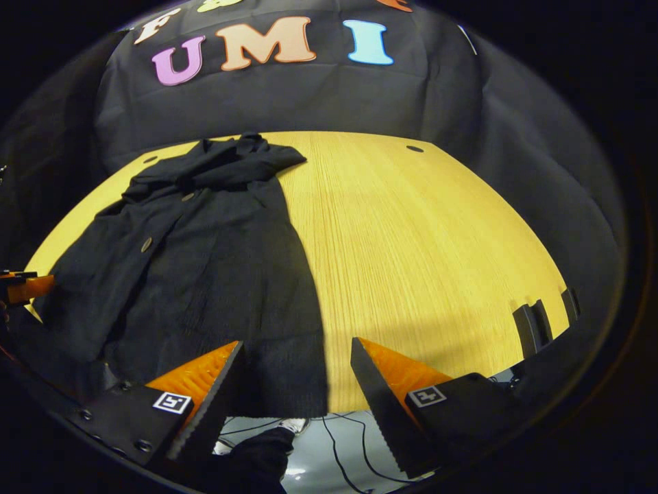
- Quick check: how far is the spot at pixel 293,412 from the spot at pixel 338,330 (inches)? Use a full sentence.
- Measured in 3D, the distance from the spot at pixel 293,412 to the spot at pixel 338,330 is 3.3 inches.
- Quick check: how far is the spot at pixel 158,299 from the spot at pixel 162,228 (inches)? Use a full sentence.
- Measured in 3D, the distance from the spot at pixel 158,299 to the spot at pixel 162,228 is 4.5 inches.
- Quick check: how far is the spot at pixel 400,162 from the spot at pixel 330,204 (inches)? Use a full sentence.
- Measured in 3D, the distance from the spot at pixel 400,162 to the spot at pixel 330,204 is 11.1 inches.
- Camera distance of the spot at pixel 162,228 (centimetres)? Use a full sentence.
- The camera is separated from the spot at pixel 162,228 by 22.5 centimetres.
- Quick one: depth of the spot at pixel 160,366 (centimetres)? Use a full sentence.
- The z-distance from the camera to the spot at pixel 160,366 is 11.4 centimetres.
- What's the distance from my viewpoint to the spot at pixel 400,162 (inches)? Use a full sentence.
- Looking through the camera, the spot at pixel 400,162 is about 18.9 inches away.
